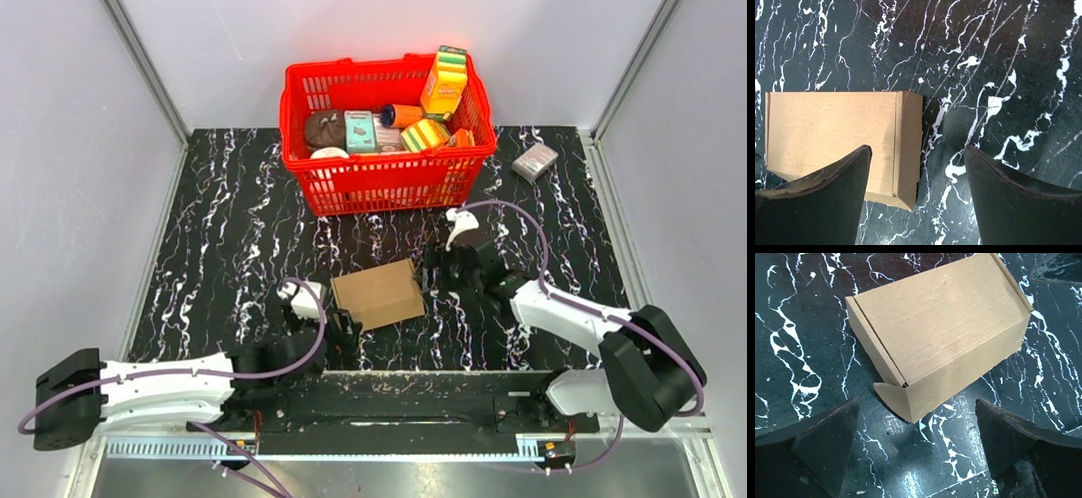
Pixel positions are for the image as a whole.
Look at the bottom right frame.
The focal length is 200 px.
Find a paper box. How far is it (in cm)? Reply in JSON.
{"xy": [939, 329], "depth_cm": 18.4}
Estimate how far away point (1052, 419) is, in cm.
26.0
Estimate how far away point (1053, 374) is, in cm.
28.2
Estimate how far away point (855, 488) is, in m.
0.18
